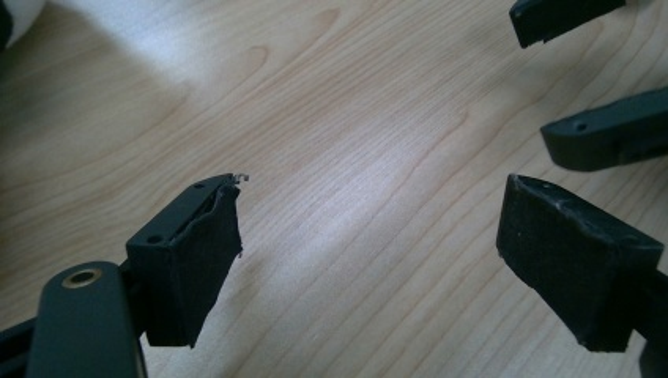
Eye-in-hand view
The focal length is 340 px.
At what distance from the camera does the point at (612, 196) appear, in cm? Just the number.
14.9

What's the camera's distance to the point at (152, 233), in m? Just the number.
0.069

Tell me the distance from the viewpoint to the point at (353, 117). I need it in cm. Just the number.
15.6

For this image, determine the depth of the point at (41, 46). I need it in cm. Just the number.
16.1

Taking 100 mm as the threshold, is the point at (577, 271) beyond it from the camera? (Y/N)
N

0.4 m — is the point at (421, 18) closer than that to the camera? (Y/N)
Y

